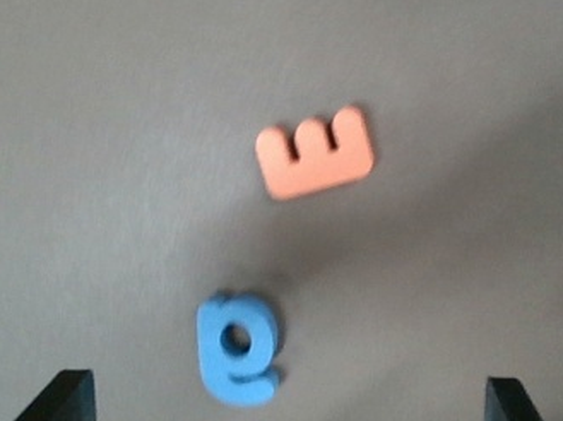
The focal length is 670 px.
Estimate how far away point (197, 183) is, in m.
0.205
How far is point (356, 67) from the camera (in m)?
0.195
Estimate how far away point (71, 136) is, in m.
0.207
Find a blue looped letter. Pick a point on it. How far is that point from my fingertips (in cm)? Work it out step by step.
Where the fingertips would meet: at (290, 408), depth ≈ 16.4 cm
Blue looped letter: at (237, 373), depth ≈ 20.5 cm
Ahead = object depth − fingertip depth = 20.5 − 16.4 = 4.1 cm
Right of the fingertips ≈ -1.9 cm
Down from the fingertips ≈ 0.4 cm
Straight-line distance = √(ahead² + right² + down²) = √(4.1² + (-1.9)² + 0.4²) = 4.5 cm
